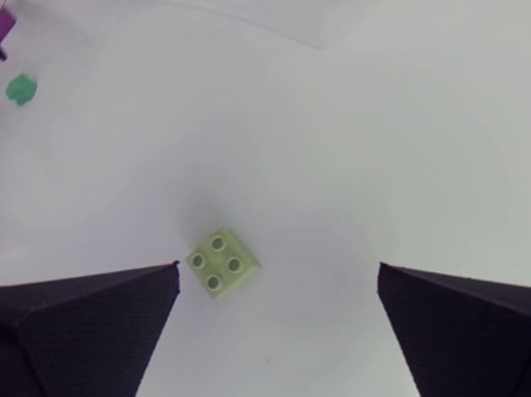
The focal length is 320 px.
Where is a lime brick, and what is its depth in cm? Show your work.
Pixel: (222, 261)
Opposite edges: (204, 240), (238, 284)
Span in pixels = √((238 - 204)² + (284 - 240)²) = 56 px
Physical span ≈ 3.4 cm
Distance from the camera = focal length · physical span / span in pixels = 320 · 3.4 / 56 = 19.4 cm
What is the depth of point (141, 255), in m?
0.21
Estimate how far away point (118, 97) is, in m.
0.26
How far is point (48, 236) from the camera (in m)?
0.24
